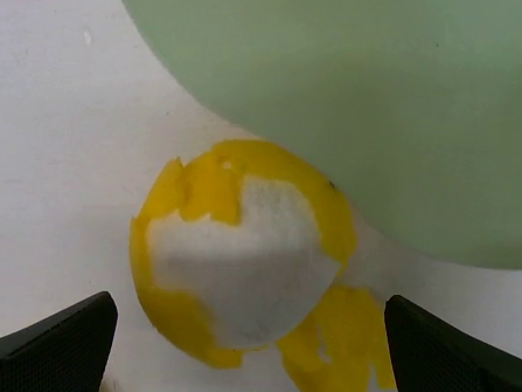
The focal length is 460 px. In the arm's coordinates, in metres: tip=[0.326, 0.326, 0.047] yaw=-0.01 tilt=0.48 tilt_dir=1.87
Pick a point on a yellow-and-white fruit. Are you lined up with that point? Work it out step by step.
Yellow-and-white fruit: at (239, 254)
Going straight down, the gripper lands at: (249, 306)
Offset right in the picture: about 0.003 m
Offset up in the picture: about 0.029 m
Picture right, in the arm's axes = (cos(yaw), sin(yaw)) = (cos(-0.01), sin(-0.01)) = (1.000, -0.010)
Picture up, in the arm's axes = (-sin(yaw), cos(yaw)) = (0.010, 1.000)
Move = offset right * picture right + offset up * picture up = 0.003 * (1.000, -0.010) + 0.029 * (0.010, 1.000) = (0.003, 0.029) m
New position = tip + move = (0.326, 0.326) + (0.003, 0.029) = (0.329, 0.355) m
Distance to move = sqrt(0.003^2 + 0.029^2) = 0.029 m
Lined up (within 0.02 m)? 0.029 >= 0.02, so no
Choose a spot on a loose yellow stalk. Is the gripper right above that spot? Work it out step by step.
Loose yellow stalk: at (336, 364)
Going straight down, the gripper lands at: (249, 306)
Offset right in the picture: about 0.030 m
Offset up in the picture: about -0.034 m
Picture right, in the arm's axes = (cos(yaw), sin(yaw)) = (cos(-0.01), sin(-0.01)) = (1.000, -0.010)
Picture up, in the arm's axes = (-sin(yaw), cos(yaw)) = (0.010, 1.000)
Move = offset right * picture right + offset up * picture up = 0.030 * (1.000, -0.010) + (-0.034) * (0.010, 1.000) = (0.030, -0.034) m
New position = tip + move = (0.326, 0.326) + (0.030, -0.034) = (0.356, 0.292) m
Distance to move = sqrt(0.030^2 + (-0.034)^2) = 0.045 m
Lined up (within 0.02 m)? 0.045 >= 0.02, so no
